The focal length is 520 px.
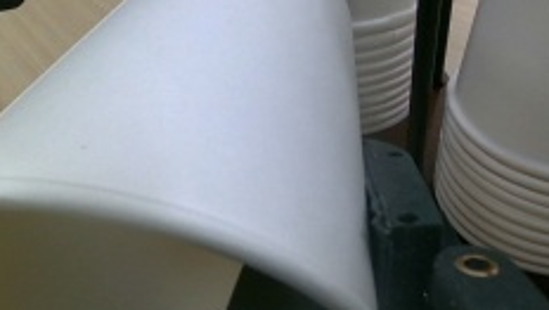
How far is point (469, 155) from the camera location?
15.6 centimetres

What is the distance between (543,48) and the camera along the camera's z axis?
4.85 inches

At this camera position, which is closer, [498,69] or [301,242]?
[301,242]

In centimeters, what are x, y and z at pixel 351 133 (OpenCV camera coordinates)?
(1.5, -0.4, 9.7)

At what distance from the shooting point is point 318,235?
0.068 meters

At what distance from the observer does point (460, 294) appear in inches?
2.51

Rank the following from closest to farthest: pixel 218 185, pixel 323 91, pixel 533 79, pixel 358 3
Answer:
pixel 218 185 → pixel 323 91 → pixel 533 79 → pixel 358 3

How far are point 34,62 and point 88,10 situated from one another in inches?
2.60

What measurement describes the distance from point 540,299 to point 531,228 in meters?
0.098

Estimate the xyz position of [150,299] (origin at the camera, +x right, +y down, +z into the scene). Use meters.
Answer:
(-0.033, 0.038, 0.139)

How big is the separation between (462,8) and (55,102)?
0.309m

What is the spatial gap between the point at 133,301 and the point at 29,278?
33mm

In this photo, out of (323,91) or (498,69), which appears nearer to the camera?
(323,91)

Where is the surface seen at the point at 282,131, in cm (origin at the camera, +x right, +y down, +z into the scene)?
(0.1, -0.4, 7.6)

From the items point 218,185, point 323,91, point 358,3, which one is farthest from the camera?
point 358,3

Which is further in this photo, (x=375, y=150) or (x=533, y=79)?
(x=533, y=79)

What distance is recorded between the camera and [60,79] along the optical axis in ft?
0.258

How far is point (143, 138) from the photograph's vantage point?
0.065m

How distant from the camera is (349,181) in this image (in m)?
0.085

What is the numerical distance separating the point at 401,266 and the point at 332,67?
0.149ft

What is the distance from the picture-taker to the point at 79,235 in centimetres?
12.8

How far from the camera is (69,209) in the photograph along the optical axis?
0.187 ft

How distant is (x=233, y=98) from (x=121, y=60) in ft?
0.061
